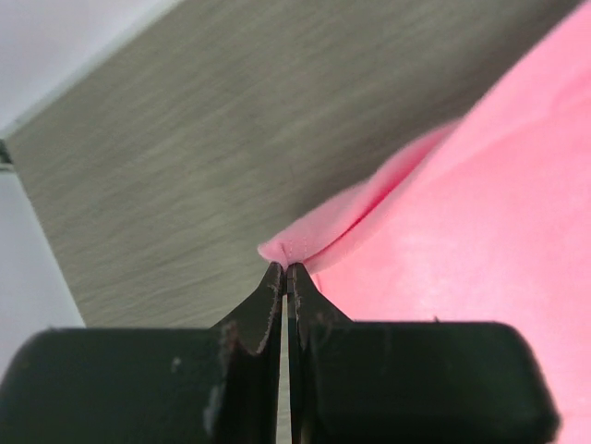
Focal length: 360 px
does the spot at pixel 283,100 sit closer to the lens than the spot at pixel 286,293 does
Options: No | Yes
No
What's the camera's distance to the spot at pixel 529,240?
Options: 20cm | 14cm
20cm
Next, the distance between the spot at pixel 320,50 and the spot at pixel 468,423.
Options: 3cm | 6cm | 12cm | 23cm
23cm
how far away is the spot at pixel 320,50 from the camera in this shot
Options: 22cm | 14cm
22cm
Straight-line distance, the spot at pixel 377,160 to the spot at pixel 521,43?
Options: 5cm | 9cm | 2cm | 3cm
9cm
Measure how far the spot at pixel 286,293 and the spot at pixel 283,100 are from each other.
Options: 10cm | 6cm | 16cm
16cm
